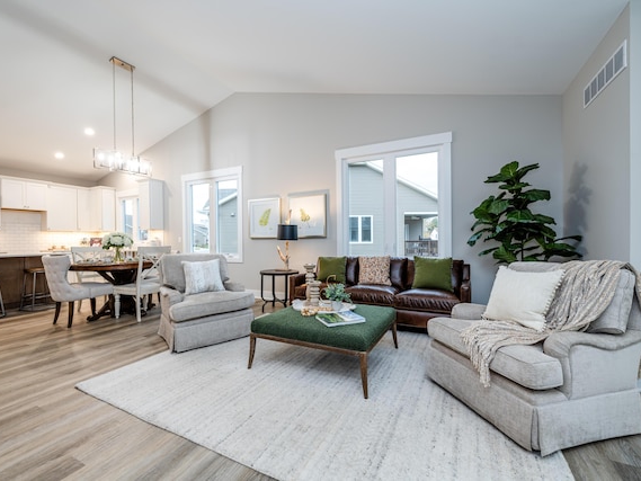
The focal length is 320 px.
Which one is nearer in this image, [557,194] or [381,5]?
[381,5]

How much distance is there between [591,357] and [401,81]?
385 cm

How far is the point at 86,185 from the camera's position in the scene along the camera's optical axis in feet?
25.8

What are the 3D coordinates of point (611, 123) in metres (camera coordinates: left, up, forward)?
(-2.37, 0.96, 2.70)

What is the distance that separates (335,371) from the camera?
8.85 ft

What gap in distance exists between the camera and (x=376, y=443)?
174cm

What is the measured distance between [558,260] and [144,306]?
18.3ft

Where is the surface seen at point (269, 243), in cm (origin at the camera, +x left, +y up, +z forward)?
(95, -6, 588)

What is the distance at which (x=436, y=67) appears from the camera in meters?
3.83

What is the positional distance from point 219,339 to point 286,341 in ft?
3.96

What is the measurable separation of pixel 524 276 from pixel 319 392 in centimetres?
168

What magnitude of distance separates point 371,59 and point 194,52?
2.56 meters

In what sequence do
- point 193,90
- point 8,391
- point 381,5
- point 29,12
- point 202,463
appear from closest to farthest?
point 202,463 < point 8,391 < point 381,5 < point 29,12 < point 193,90

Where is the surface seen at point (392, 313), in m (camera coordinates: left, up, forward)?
(-0.67, -0.68, 3.00)

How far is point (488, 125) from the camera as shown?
4300 mm

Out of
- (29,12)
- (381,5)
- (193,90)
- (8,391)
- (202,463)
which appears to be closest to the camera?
(202,463)

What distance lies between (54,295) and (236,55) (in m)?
4.00

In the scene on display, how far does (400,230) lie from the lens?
16.1 feet

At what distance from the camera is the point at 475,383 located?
2011 mm

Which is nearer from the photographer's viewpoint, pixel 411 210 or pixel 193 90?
pixel 411 210

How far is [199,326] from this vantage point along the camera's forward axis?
3220 millimetres

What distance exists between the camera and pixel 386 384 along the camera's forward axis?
2443 mm
